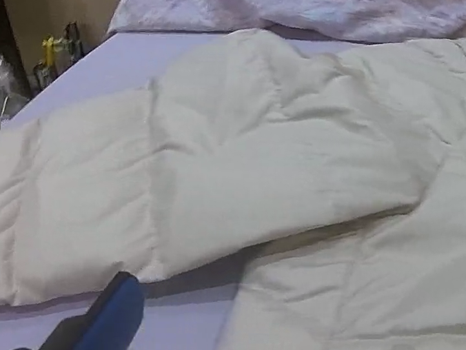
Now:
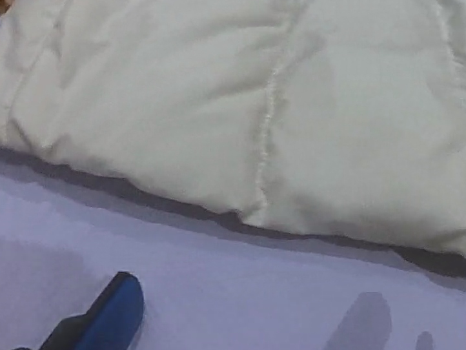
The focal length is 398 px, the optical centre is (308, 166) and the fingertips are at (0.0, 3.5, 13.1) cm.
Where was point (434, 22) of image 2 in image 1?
[139, 111]
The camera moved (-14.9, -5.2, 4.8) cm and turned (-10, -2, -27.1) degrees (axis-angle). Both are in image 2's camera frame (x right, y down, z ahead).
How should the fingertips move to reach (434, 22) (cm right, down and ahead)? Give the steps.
Same point in image 1: (139, 111)
Lens distortion: too large to triangulate
Depth by eye ≈ 21.1 cm
Right of the camera ≈ 7.2 cm
Down from the camera ≈ -8.3 cm
From the fingertips = (right, down, depth) − fingertips = (7.2, -8.3, 21.1) − (0.0, 3.5, 13.1) = (7.2, -11.8, 8.0) cm
If I closed now, would that point be between the fingertips? no
